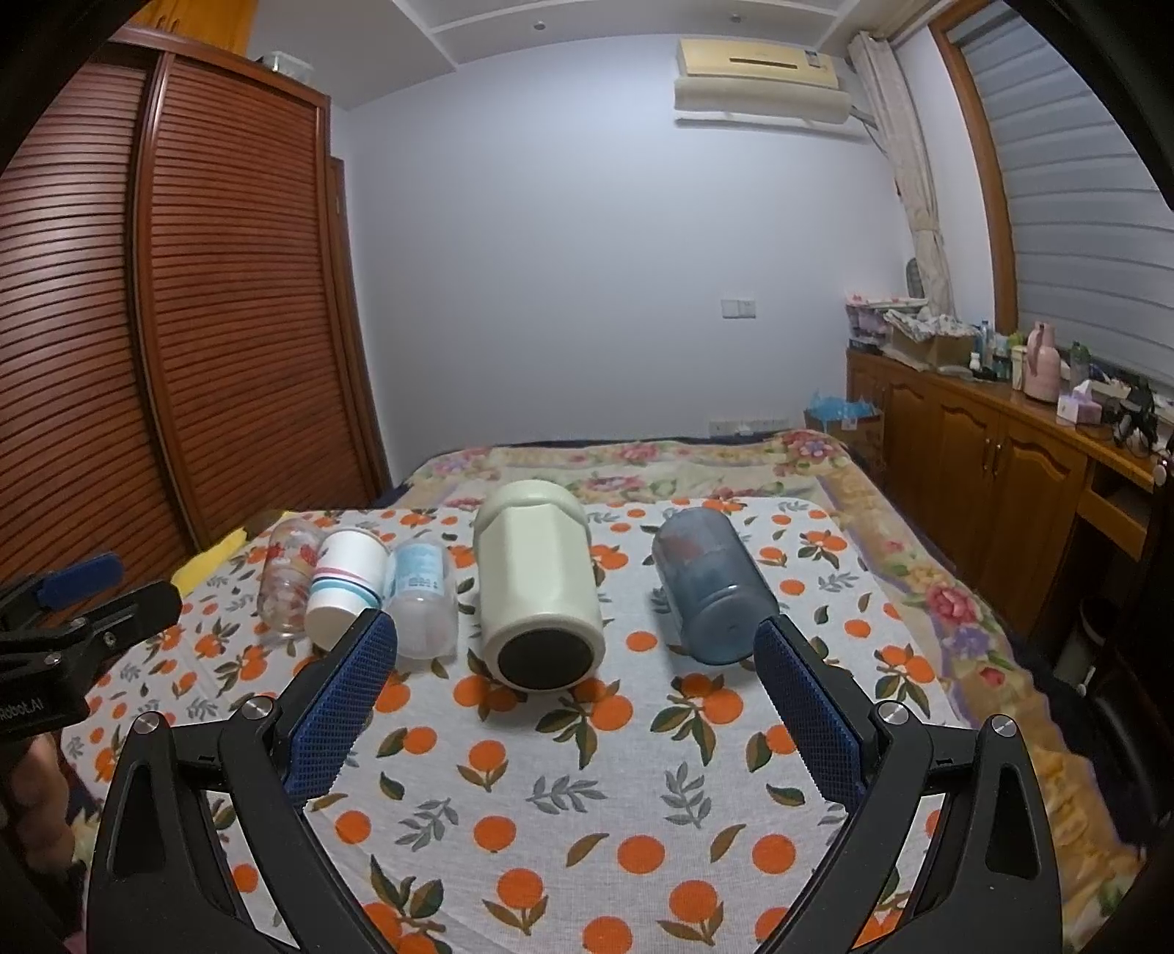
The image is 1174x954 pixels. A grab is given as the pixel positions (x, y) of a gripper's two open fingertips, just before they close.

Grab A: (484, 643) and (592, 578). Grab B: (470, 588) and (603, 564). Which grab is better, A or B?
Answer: B

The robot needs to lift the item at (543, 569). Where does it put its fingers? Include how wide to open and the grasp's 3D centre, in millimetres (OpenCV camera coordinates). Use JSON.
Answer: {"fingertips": [[469, 586], [603, 563]], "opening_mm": 90, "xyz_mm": [-25, 58, 292]}

